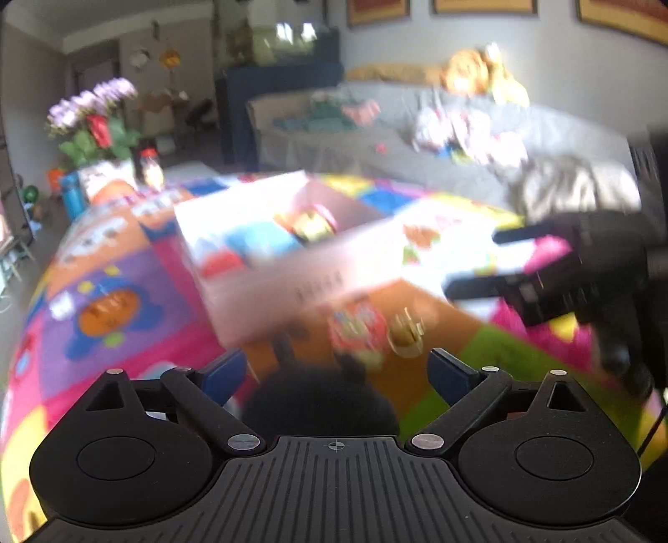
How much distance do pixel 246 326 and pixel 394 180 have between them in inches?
35.04

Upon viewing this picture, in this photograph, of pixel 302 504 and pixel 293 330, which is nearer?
pixel 302 504

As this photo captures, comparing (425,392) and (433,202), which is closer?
(425,392)

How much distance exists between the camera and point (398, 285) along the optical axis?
12.87 inches

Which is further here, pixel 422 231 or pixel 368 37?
pixel 368 37

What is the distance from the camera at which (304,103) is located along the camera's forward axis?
1921 mm

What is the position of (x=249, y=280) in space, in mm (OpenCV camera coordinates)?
(-68, 4, 240)

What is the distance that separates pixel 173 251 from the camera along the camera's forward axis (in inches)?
15.31

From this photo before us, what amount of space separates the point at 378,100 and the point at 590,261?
198.4 centimetres

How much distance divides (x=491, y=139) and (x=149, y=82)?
5.456 metres

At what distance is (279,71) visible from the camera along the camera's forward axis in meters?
1.938

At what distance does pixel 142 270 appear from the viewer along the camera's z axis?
1.155 ft

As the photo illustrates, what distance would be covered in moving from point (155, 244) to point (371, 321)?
336 millimetres

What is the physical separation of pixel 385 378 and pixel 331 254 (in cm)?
11.5

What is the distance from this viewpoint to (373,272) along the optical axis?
31.5 centimetres

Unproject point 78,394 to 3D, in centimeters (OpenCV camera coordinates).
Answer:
(-22.9, 10.6, 19.2)

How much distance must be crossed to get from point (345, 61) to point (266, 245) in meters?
2.543

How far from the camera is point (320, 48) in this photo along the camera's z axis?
7.013ft

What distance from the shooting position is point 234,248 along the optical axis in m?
0.328

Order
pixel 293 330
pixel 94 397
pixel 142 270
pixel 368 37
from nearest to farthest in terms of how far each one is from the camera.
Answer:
pixel 94 397 < pixel 293 330 < pixel 142 270 < pixel 368 37

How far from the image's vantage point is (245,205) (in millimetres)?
401

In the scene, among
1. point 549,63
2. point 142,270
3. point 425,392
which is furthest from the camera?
point 549,63

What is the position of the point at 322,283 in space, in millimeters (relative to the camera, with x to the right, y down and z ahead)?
(-12, 7, 285)
